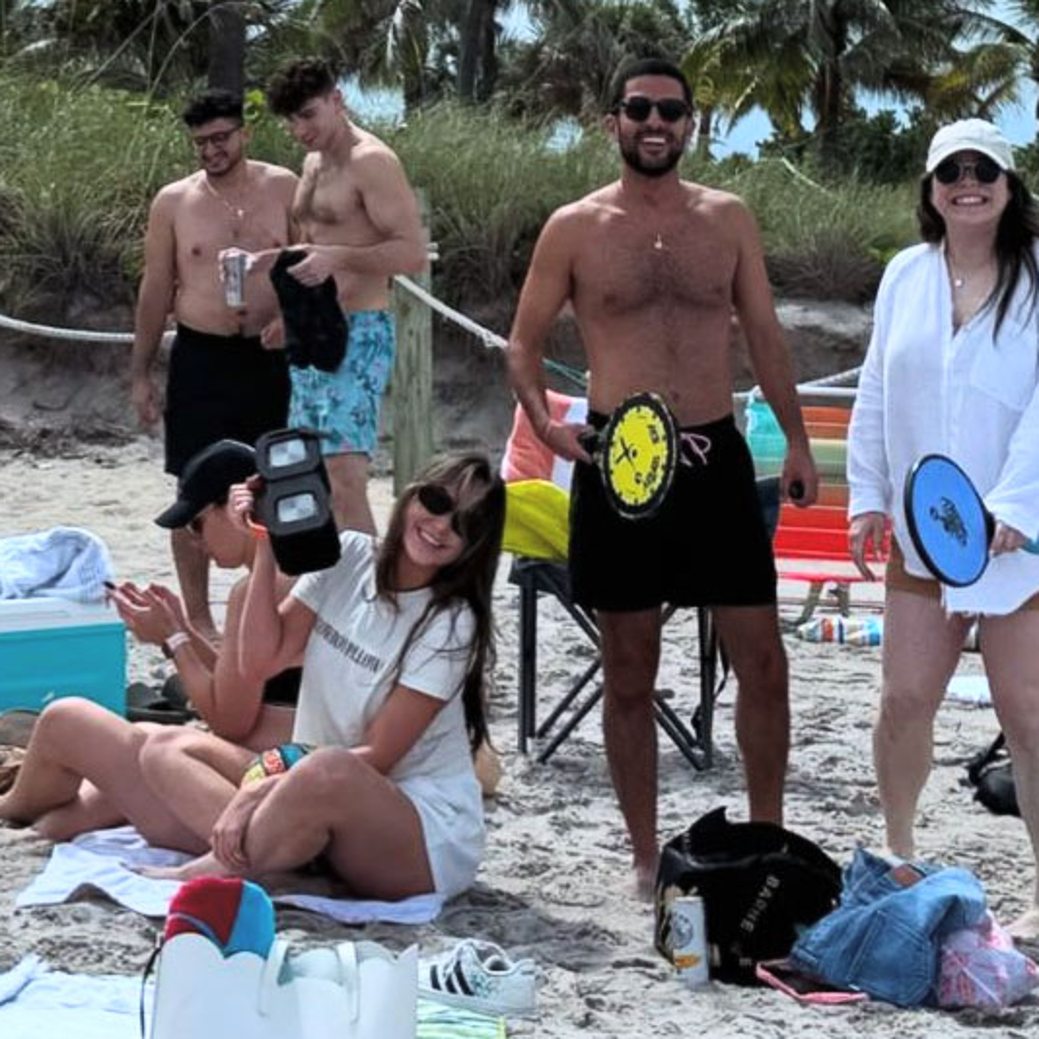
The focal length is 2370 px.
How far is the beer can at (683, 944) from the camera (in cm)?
399.8
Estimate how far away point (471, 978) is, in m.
3.81
